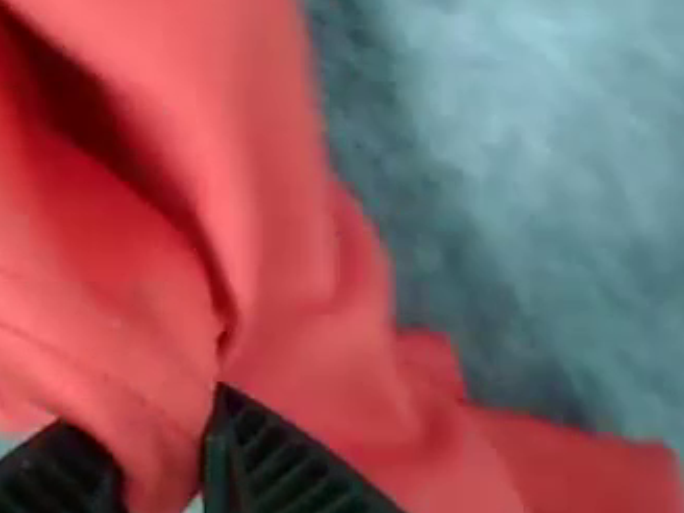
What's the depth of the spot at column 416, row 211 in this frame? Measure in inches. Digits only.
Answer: 8.3
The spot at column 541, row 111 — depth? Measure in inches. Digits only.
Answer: 8.2
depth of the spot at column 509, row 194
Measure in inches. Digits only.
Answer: 8.4
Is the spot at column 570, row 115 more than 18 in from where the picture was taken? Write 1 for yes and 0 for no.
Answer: 0
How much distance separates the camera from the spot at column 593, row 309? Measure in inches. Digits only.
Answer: 8.9
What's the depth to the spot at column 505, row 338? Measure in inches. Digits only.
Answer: 8.9
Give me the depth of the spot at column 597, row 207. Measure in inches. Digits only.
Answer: 8.6
